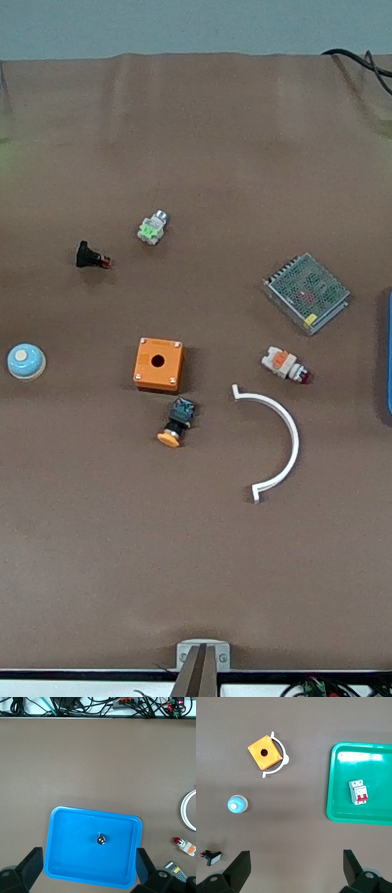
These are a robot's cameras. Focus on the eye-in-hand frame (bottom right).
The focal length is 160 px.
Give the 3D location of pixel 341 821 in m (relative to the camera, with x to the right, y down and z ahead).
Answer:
(0.162, 0.089, 0.523)

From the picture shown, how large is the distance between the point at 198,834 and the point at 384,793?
0.688m

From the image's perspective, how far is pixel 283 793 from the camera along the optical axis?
1.823 feet

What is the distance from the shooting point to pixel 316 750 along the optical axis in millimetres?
520

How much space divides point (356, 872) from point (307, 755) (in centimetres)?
45.7

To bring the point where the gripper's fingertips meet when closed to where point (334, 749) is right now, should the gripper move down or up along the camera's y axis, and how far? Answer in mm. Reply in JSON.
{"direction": "up", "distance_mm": 203}

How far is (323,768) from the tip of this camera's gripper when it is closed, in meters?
0.405

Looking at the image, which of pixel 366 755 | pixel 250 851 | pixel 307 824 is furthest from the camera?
pixel 250 851

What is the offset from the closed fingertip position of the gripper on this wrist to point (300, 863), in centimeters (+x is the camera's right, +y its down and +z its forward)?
(2.3, 19.8, 43.0)

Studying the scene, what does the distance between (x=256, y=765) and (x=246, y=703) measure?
19.9 centimetres

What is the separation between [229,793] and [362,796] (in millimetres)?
447

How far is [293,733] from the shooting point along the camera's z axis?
51.7 centimetres

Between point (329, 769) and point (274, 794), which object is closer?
point (329, 769)

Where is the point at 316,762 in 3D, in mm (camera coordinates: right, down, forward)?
(78, -110, 526)

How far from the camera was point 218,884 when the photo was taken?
10.2 centimetres

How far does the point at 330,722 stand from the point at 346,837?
1.302ft

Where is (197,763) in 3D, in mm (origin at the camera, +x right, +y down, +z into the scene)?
(-332, -109, 569)

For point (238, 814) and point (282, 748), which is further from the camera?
point (238, 814)

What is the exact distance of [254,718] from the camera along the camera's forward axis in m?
0.523

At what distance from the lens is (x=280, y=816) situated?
1.872ft

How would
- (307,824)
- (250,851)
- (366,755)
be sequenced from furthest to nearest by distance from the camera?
(250,851) → (307,824) → (366,755)

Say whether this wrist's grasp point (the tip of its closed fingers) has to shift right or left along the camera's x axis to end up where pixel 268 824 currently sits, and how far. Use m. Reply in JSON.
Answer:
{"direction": "left", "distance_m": 0.092}

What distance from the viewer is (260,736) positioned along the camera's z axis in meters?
0.531

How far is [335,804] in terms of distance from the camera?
1.777ft

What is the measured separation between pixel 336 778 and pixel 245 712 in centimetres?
36.5

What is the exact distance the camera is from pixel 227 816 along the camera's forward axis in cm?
59.1

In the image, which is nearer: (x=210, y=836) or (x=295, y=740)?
(x=295, y=740)
